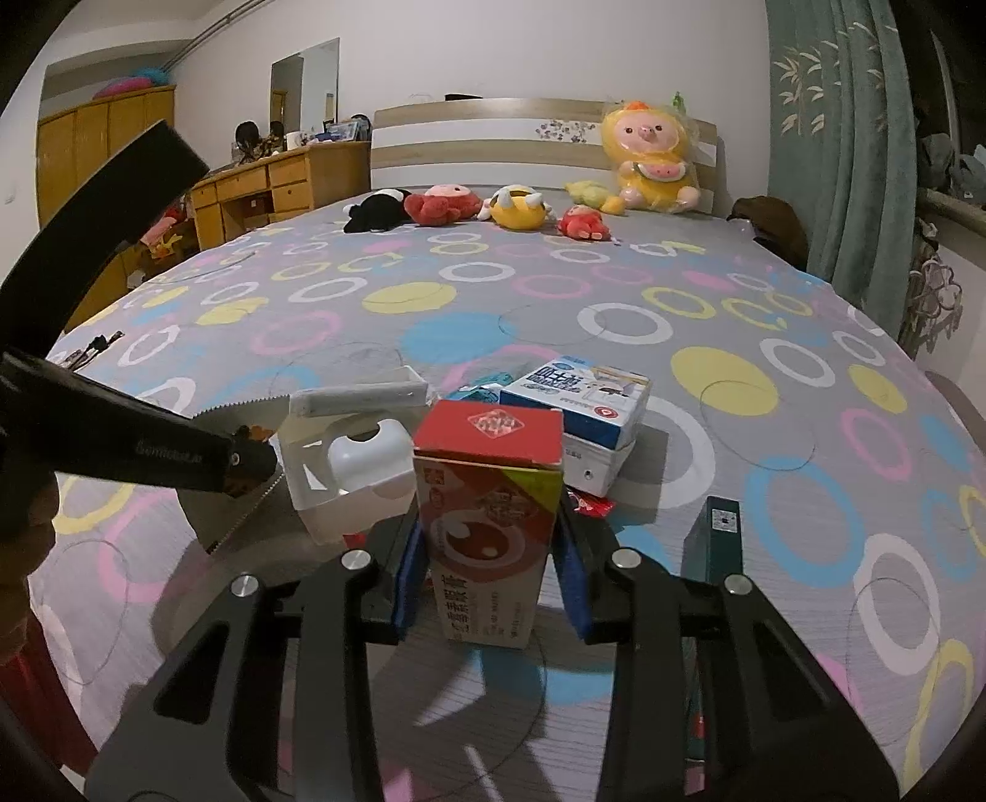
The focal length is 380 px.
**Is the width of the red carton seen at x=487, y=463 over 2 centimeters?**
Yes.

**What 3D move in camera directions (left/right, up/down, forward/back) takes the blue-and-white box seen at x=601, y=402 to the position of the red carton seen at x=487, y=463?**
5.2 centimeters to the left, 1.1 centimeters down, 9.9 centimeters back.

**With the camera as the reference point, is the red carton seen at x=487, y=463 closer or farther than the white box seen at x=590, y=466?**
Closer.

